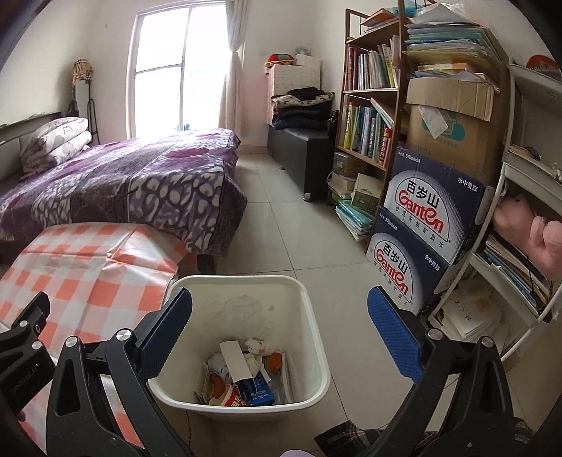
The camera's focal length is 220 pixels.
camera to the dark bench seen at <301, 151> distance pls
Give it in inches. ~46.6 inches.
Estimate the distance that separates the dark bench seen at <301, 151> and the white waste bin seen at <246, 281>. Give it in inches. ~39.6 inches.
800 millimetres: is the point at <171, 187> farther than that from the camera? No.
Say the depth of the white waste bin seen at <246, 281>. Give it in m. ~0.351 metres.
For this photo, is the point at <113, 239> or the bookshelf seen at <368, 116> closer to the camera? The point at <113, 239>.
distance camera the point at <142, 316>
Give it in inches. ~10.0 inches.
